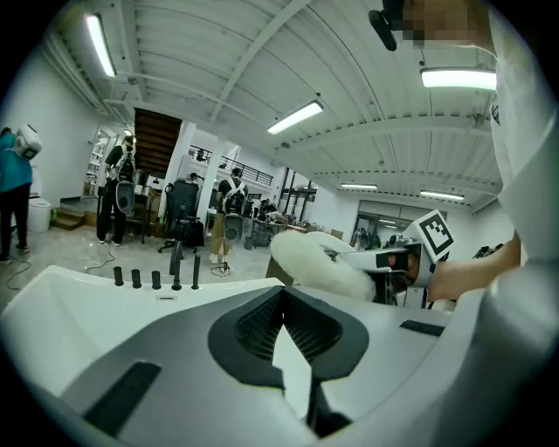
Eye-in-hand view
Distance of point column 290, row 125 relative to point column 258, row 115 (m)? 0.81 metres
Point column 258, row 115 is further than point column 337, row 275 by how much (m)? 1.97 metres
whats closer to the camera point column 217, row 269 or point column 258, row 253 point column 217, row 269
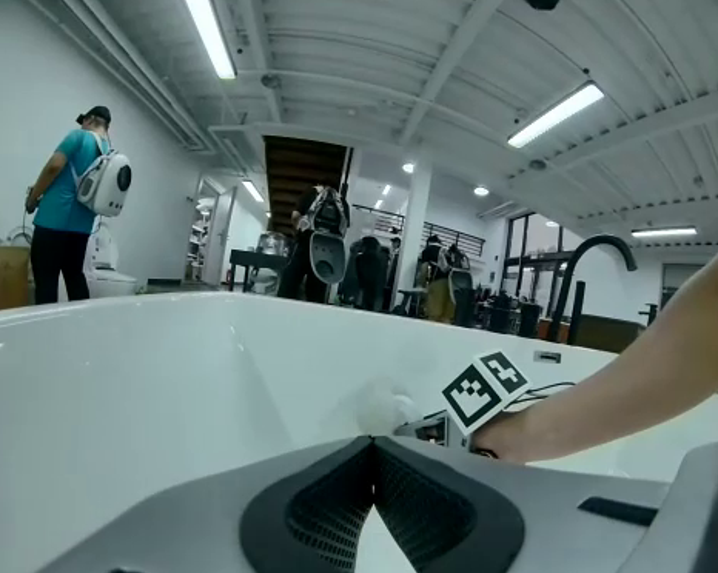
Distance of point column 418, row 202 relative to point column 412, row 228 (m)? 0.38 metres
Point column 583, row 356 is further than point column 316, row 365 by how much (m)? 0.08 metres
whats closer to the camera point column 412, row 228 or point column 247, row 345 point column 247, row 345
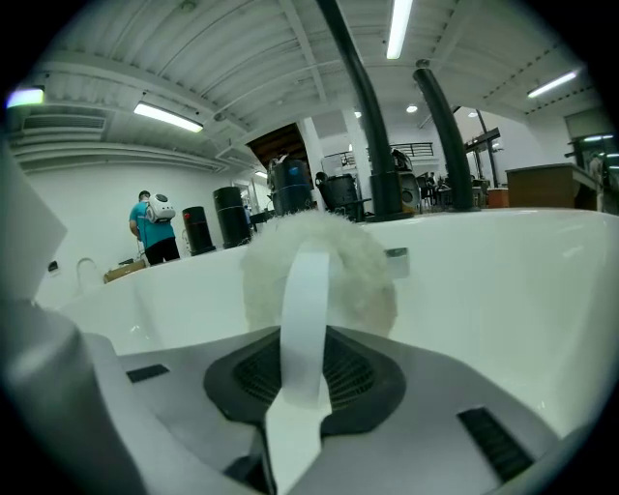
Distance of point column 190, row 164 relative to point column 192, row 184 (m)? 0.45 metres
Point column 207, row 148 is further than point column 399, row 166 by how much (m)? 0.94 metres
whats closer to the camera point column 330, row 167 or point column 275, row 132 point column 275, row 132
